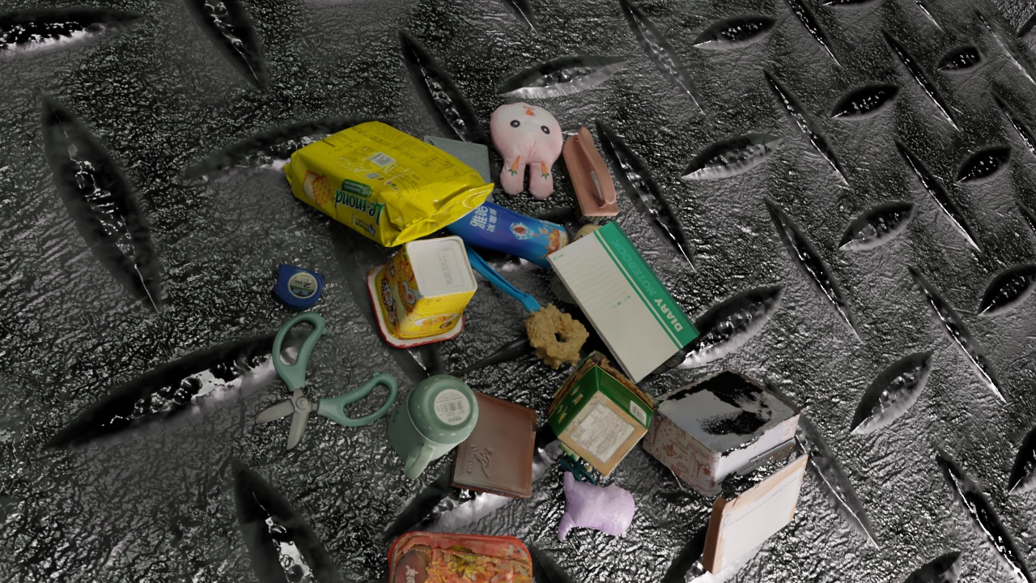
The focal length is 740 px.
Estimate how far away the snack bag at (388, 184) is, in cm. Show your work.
Edge pixels: (283, 168), (492, 188)
Physical span across the line of sight ≈ 26.4 cm
Span in pixels = √((492 − 283)² + (188 − 168)²) = 210 px
Distance from the camera = focal length × physical span / span in pixels = 740 × 26.4 / 210 = 93.0 cm
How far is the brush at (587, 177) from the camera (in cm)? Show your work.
Edge pixels: (580, 127), (610, 216)
Physical span across the line of sight ≈ 14.7 cm
Span in pixels = √((610 − 580)² + (216 − 127)²) = 94 px
Distance from the camera = focal length × physical span / span in pixels = 740 × 14.7 / 94 = 115.7 cm
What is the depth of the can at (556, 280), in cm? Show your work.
Edge pixels: (586, 223), (562, 302)
Physical span across the line of sight ≈ 12.0 cm
Span in pixels = √((586 − 562)² + (302 − 223)²) = 83 px
Distance from the camera = focal length × physical span / span in pixels = 740 × 12.0 / 83 = 107.0 cm
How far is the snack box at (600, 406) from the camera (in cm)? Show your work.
Edge pixels: (628, 379), (565, 451)
Physical span across the line of sight ≈ 11.8 cm
Span in pixels = √((628 − 565)² + (451 − 379)²) = 96 px
Distance from the camera = focal length × physical span / span in pixels = 740 × 11.8 / 96 = 91.0 cm
